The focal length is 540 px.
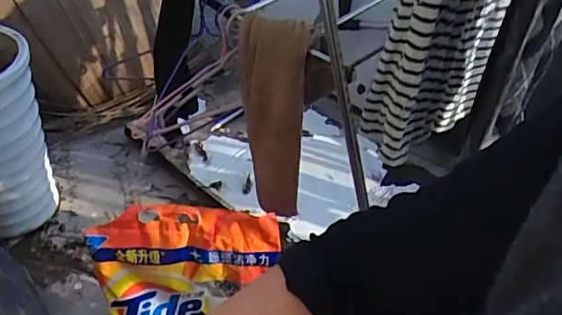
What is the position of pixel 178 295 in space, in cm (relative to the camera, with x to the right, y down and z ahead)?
(-18.8, 25.2, 97.8)

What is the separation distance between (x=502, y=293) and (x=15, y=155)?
1.151 m

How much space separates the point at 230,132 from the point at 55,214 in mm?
555

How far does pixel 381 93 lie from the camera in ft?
2.644

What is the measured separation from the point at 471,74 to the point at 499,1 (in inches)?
5.78

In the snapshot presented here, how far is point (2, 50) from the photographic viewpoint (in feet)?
3.897

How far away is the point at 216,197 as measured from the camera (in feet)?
4.601

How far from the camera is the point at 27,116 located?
1.163 meters

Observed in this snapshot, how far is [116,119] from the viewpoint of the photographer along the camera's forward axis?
1646 millimetres

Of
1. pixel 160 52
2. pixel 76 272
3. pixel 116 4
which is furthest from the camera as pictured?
pixel 116 4

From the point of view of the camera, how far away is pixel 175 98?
38.13 inches

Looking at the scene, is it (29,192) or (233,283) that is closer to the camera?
(233,283)

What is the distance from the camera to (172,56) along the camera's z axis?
111.0 centimetres

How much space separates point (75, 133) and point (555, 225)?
1.557 metres

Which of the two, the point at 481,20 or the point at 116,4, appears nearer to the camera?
the point at 481,20

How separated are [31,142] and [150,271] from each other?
498mm

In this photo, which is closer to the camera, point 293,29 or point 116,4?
point 293,29

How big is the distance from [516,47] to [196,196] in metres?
0.943

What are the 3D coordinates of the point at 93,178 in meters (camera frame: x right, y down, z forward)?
(-0.527, 0.059, 1.484)

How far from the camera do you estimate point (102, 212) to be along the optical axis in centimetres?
139.6

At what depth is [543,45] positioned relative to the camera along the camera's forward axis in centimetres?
75.3

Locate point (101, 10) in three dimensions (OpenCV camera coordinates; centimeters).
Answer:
(-50.0, -40.9, 147.0)

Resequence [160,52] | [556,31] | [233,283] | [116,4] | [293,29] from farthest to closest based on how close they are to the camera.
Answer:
[116,4]
[160,52]
[233,283]
[293,29]
[556,31]
